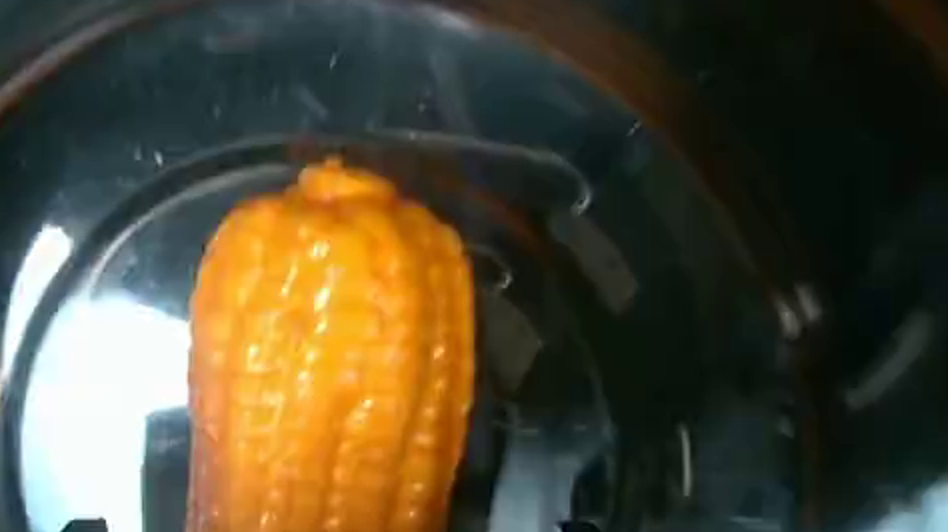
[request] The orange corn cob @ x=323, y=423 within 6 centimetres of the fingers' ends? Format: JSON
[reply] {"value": true}
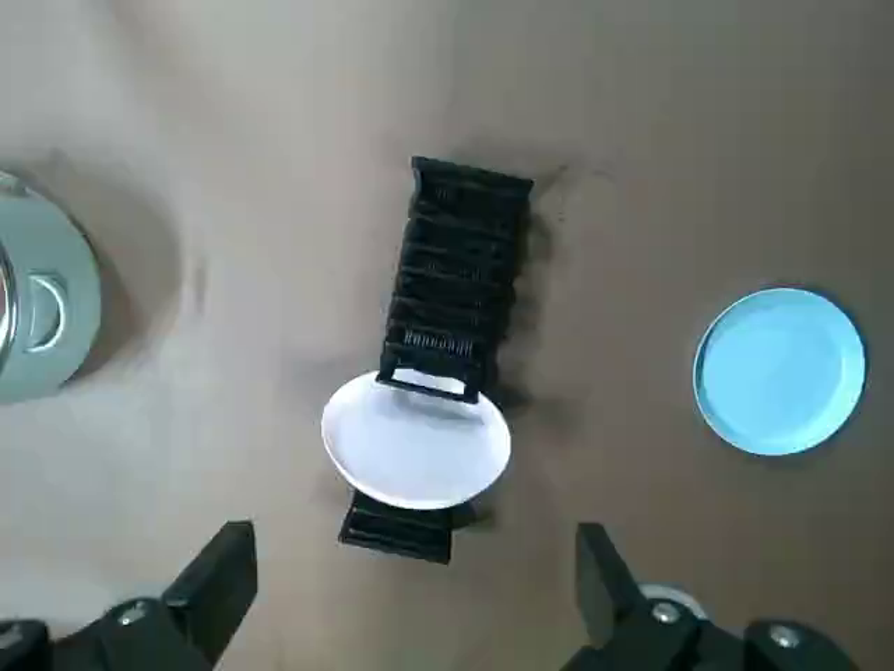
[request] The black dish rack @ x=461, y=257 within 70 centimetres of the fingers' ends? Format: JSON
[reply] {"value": true}
